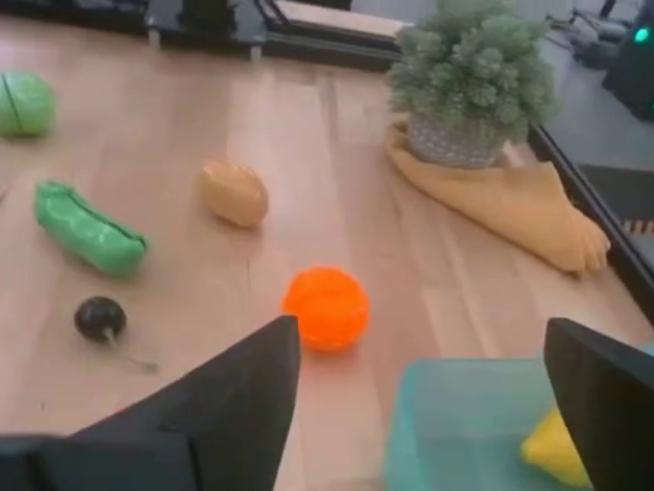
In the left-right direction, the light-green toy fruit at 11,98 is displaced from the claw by 27 centimetres left.
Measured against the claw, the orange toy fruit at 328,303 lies left.
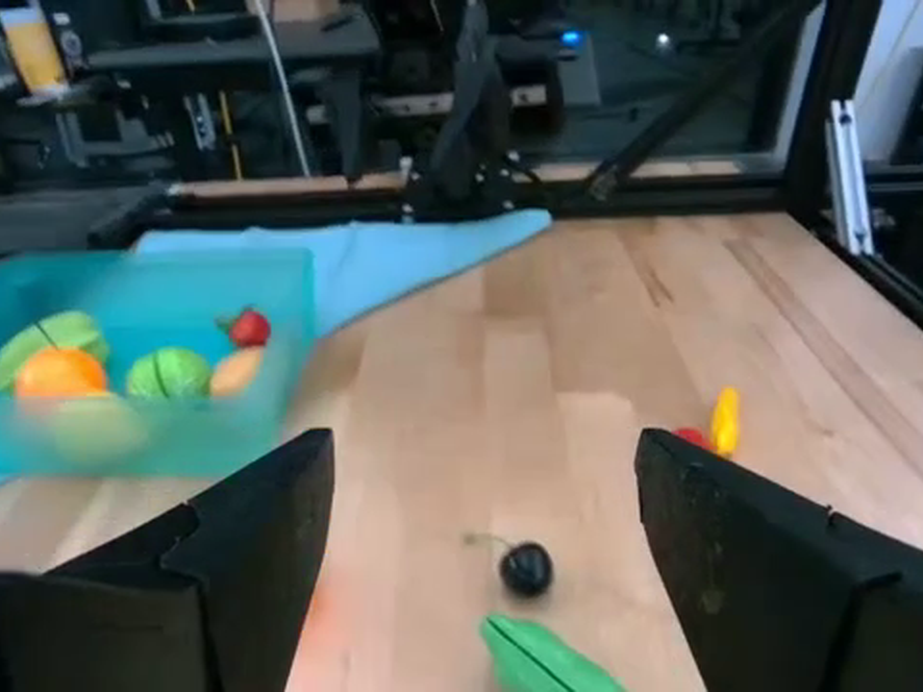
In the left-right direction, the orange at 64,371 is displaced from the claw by 24 centimetres left.
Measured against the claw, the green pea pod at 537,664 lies right.
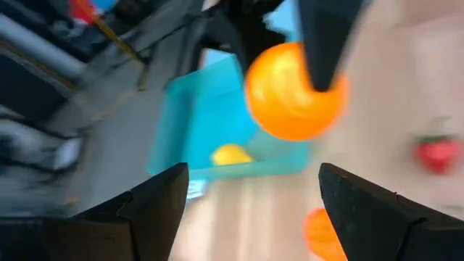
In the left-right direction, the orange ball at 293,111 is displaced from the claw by 2 centimetres right.
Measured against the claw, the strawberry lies right.
